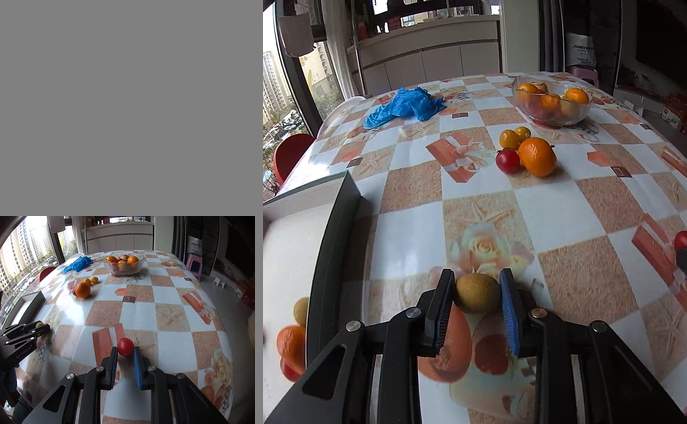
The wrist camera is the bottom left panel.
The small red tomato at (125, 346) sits 11.1 cm from the camera.
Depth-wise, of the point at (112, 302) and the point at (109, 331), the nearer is the point at (109, 331).
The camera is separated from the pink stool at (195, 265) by 106.3 cm.
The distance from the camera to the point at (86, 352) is 13.5 cm.
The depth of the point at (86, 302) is 20.0 cm.
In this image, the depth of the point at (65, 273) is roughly 35.0 cm.
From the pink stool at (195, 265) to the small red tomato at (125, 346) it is 178.5 cm.
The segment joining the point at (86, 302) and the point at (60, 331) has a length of 8.3 cm.
